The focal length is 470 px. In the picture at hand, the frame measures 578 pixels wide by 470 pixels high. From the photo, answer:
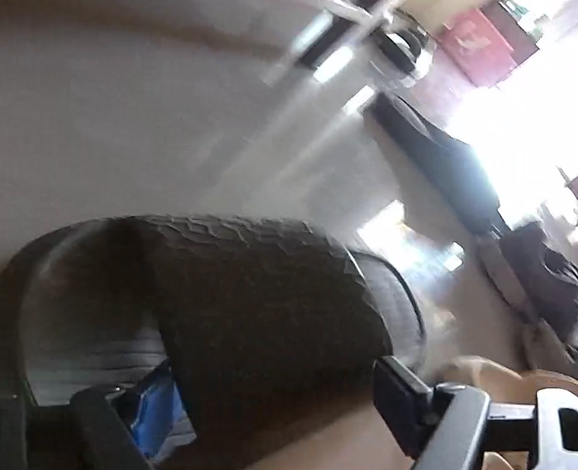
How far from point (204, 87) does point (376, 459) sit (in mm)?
279

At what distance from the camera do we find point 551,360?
49.0 centimetres

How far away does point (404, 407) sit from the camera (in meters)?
0.113

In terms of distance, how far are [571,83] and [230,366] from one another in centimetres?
400.6

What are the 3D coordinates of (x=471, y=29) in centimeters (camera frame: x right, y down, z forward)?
(87.4, -99.5, 198.9)

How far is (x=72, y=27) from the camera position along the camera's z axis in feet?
0.881

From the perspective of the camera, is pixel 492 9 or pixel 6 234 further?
pixel 492 9

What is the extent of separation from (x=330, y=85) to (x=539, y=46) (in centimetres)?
221.3

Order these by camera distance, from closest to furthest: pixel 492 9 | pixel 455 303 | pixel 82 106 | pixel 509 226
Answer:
pixel 82 106
pixel 455 303
pixel 509 226
pixel 492 9

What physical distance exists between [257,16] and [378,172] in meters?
0.238

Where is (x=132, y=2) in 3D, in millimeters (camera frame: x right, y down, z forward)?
(-129, -194, 340)

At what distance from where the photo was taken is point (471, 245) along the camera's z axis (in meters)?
0.579

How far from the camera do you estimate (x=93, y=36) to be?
0.278 meters

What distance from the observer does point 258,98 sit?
387 millimetres

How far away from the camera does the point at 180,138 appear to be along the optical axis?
28.2 cm

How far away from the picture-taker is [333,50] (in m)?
0.527

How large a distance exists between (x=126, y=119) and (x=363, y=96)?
1.385 feet

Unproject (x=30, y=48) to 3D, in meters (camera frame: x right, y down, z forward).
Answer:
(-0.151, -0.111, 0.231)

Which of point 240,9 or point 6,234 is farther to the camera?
point 240,9

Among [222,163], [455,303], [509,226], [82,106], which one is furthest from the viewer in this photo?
[509,226]

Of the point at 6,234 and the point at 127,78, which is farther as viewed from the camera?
the point at 127,78

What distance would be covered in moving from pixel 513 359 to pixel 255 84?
15.67 inches

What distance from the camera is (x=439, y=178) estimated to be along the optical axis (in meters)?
0.609
